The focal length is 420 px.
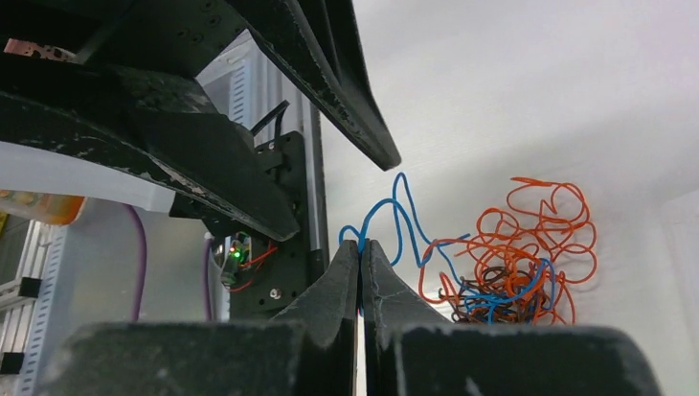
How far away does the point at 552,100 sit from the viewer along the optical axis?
0.352 metres

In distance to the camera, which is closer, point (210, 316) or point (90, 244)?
point (210, 316)

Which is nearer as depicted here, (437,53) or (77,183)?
(77,183)

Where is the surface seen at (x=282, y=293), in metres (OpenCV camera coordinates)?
(-0.065, 0.094, 0.409)

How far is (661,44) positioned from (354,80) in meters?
0.316

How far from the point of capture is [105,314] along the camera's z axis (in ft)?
1.796

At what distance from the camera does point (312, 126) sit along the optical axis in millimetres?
480

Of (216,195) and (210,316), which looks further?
(210,316)

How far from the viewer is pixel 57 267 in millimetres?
643

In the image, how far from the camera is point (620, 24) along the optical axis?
1.130ft

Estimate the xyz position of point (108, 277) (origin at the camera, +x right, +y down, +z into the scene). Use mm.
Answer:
(-327, 108, 571)

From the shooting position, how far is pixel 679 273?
268mm

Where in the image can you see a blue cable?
(396, 203)

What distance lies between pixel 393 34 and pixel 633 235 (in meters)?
0.320

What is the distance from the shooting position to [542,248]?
1.034 ft

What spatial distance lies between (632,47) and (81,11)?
38.5cm

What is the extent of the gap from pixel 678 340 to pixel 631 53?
0.742ft

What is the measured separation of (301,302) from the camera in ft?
0.295
